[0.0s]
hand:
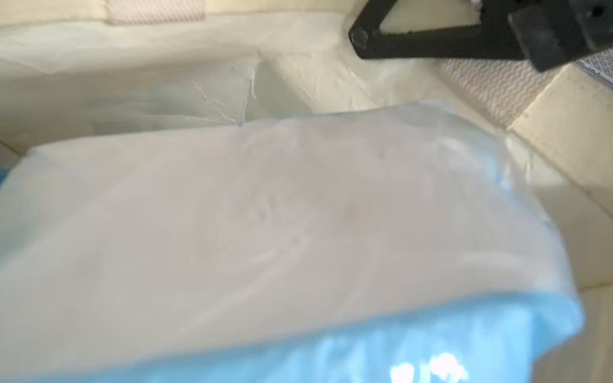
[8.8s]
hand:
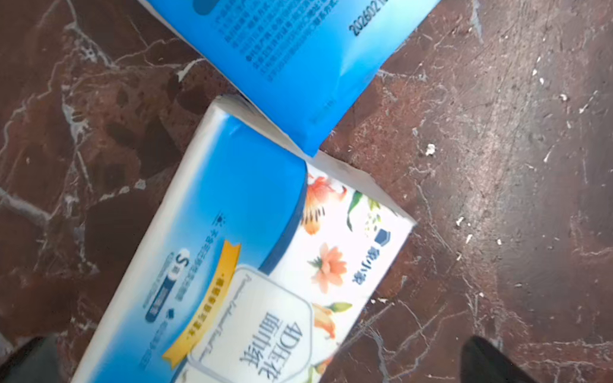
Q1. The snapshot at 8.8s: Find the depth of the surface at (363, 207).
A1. 15.3 cm

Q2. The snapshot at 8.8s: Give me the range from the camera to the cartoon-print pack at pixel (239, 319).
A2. 16.2 cm

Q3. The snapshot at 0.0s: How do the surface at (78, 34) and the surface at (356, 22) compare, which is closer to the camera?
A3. The surface at (78, 34)

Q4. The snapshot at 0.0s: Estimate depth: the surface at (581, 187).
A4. 17.3 cm

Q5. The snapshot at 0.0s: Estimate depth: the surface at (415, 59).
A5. 18.4 cm

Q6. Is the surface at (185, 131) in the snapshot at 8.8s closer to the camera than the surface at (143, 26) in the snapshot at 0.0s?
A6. No

